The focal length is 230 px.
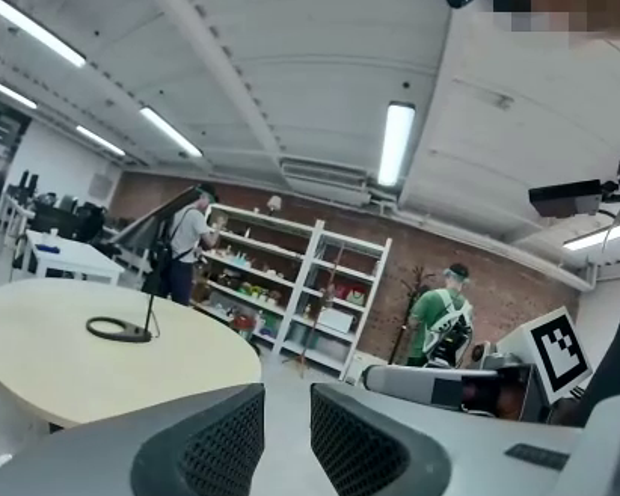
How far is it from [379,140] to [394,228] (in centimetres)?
157.8

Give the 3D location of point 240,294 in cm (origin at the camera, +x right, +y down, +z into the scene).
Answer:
(-105.5, 70.7, 328.7)

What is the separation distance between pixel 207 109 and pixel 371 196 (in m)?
2.675

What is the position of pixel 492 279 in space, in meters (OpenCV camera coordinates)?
(2.955, 0.429, 3.172)

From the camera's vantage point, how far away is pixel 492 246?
10.021 ft

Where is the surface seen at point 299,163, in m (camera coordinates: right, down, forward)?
(-0.143, -1.266, 3.330)

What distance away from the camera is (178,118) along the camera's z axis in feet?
10.116

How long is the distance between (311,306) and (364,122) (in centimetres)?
242.2

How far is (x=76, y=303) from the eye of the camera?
54.7cm

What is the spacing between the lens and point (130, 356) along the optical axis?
0.440m

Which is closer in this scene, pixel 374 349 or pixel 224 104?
pixel 224 104

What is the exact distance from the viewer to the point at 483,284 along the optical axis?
318.8 centimetres

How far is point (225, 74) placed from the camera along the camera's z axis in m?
1.913

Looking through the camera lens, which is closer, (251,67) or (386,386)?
(386,386)

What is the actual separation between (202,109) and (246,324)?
2992 mm

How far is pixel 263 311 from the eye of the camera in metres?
3.358

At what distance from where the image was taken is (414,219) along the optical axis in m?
3.313

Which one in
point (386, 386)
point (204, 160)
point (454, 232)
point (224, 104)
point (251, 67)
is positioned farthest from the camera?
point (204, 160)

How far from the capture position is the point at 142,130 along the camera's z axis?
3509 millimetres

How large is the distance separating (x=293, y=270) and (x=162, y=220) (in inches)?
115.65

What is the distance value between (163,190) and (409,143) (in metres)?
5.137

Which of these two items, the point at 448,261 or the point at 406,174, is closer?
the point at 406,174

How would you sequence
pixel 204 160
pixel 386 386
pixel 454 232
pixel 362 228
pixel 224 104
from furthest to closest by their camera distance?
pixel 204 160 > pixel 362 228 > pixel 454 232 > pixel 224 104 > pixel 386 386
